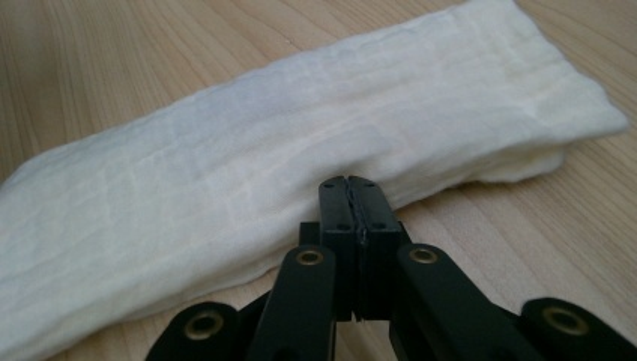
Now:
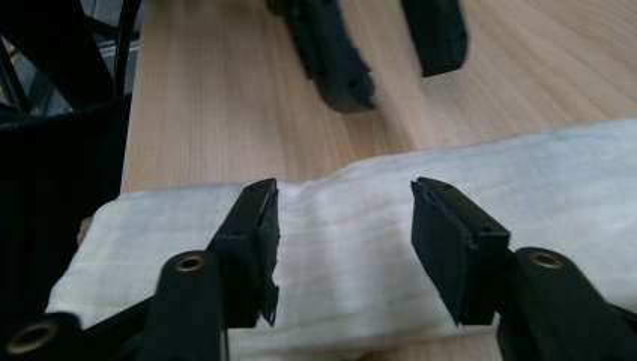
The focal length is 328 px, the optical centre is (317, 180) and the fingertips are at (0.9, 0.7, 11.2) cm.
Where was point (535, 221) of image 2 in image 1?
[192, 182]
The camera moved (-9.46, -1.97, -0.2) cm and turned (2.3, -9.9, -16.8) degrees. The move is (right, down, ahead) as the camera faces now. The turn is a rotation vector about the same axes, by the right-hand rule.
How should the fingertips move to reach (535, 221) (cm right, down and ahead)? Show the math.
Match in image 1: (192, 182)
Lens distortion: small
Corrected for the turn = (192, 182) rotated by (-2.3, 9.9, 16.8) degrees = (255, 168)
Disparity in x = 255 - 535 = -280 px
Pixels from centre = 255 - 317 = -62 px
Depth = (focal length × move right - pixels from centre × move ahead) / disparity = (328 × (-9.46) - (-62) × (-0.2)) / (-280) = (-3102.88 - 12.4) / (-280) = -3115.28 / (-280) = 11.1 cm
Right of the camera = (x - centre x) × depth / focal length = (535 - 317) × 11.1 / 328 = 7.4 cm
Down from the camera = (y - centre y) × depth / focal length = (221 - 180) × 11.1 / 328 = 1.4 cm
Offset = (right, down, depth) - fingertips = (7.4, 1.4, 11.1) - (0.9, 0.7, 11.2) = (6.5, 0.7, -0.1) cm
Would closing now pinch that exact spot? no
